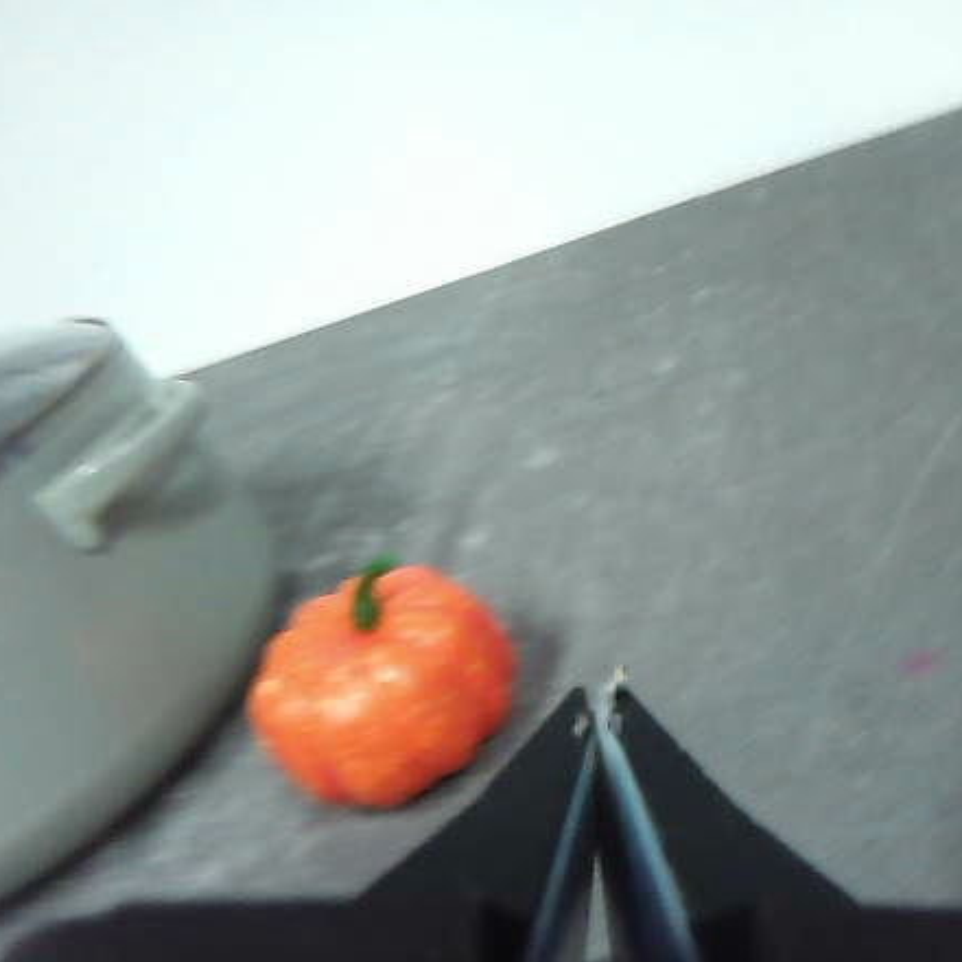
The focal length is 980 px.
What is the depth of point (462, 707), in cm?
31.1
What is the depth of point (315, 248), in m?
0.789
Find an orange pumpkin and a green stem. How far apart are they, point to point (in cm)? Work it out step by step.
Orange pumpkin: at (379, 689), depth ≈ 30.0 cm
Green stem: at (366, 602), depth ≈ 32.0 cm
Difference across the image ≈ 2.6 cm
Depth difference = 32.0 - 30.0 = 2.0 cm
Straight-line distance = √(difference across the image² + depth difference²) = √(2.6² + 2.0²) = 3.3 cm
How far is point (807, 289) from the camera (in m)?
0.526
